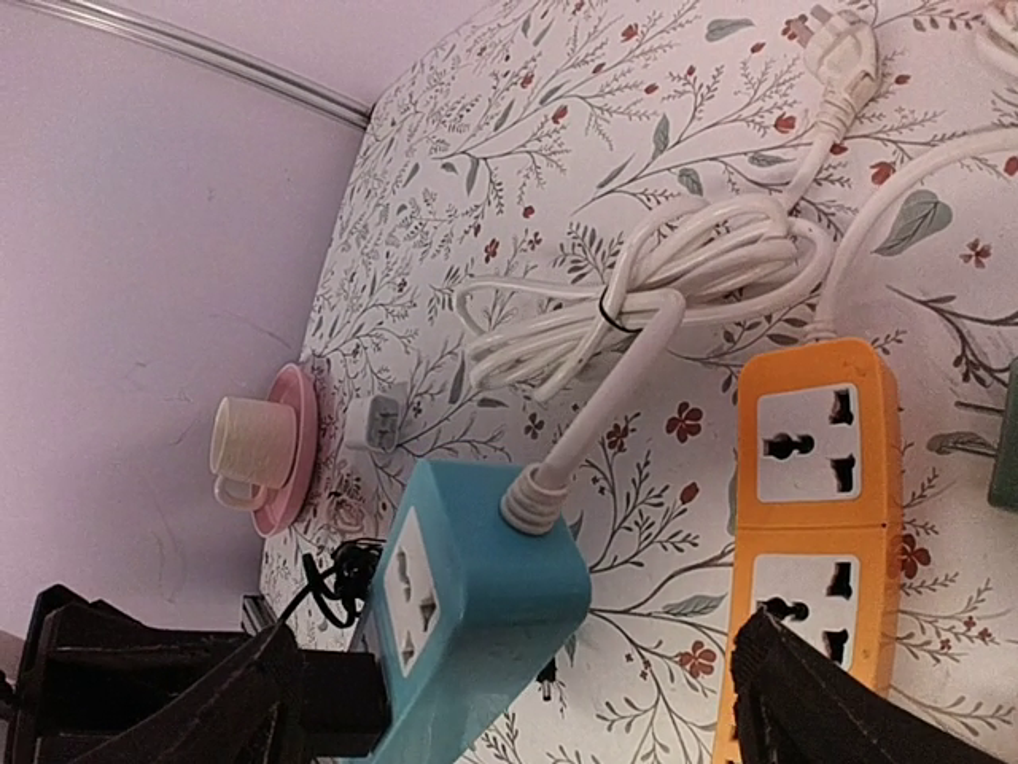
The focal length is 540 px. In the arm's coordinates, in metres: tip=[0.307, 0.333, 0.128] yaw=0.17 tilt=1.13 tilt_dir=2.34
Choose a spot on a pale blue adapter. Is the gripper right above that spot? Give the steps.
Pale blue adapter: pixel (474, 604)
Where the gripper would land: (778, 608)
Offset right in the image ≈ -0.006 m
Offset up in the image ≈ 0.010 m
Image right, in the arm's axes = (cos(yaw), sin(yaw)) = (cos(0.17), sin(0.17)) = (0.986, 0.169)
Image up, in the arm's axes = (-sin(yaw), cos(yaw)) = (-0.169, 0.986)
Move = offset right × image right + offset up × image up = -0.006 × (0.986, 0.169) + 0.010 × (-0.169, 0.986) = (-0.008, 0.009) m
New position = tip + move = (0.307, 0.333) + (-0.008, 0.009) = (0.299, 0.342) m
Length of the move = √((-0.008)² + 0.009²) = 0.012 m
Lined up (within 0.02 m)? 0.012 < 0.02, so yes
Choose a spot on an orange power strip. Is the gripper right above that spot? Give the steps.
Orange power strip: pixel (818, 537)
Where the gripper would land: (778, 608)
Offset right in the image ≈ 0.029 m
Offset up in the image ≈ 0.020 m
Image right, in the arm's axes = (cos(yaw), sin(yaw)) = (cos(0.17), sin(0.17)) = (0.986, 0.169)
Image up, in the arm's axes = (-sin(yaw), cos(yaw)) = (-0.169, 0.986)
Move = offset right × image right + offset up × image up = 0.029 × (0.986, 0.169) + 0.020 × (-0.169, 0.986) = (0.025, 0.025) m
New position = tip + move = (0.307, 0.333) + (0.025, 0.025) = (0.332, 0.358) m
Length of the move = √(0.025² + 0.025²) = 0.035 m
Lined up (within 0.02 m)? 0.035 ≥ 0.02, so no
